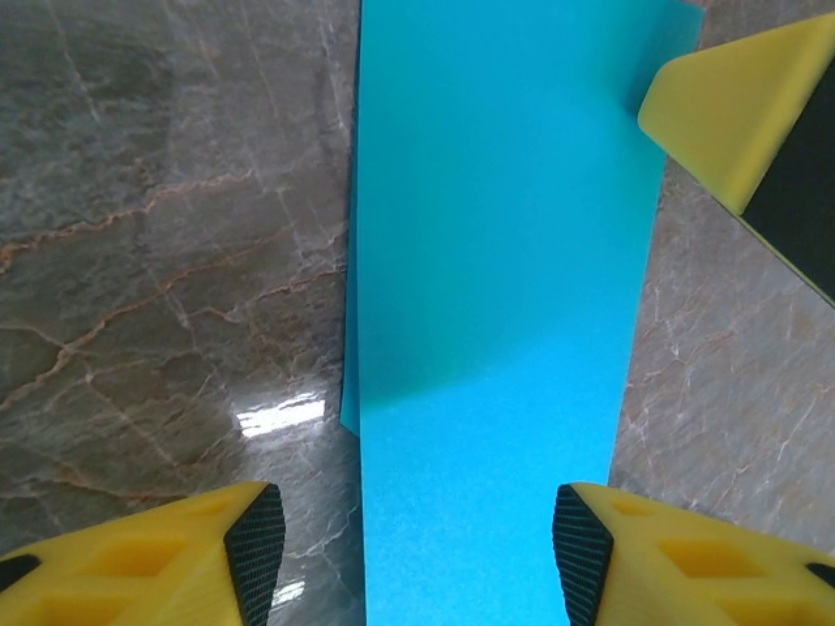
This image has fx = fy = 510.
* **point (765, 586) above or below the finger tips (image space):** Below.
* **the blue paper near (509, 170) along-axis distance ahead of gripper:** 4.6 centimeters.
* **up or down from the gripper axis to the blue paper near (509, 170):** Up.
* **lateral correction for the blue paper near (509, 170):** Right.
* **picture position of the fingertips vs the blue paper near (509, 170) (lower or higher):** Lower.
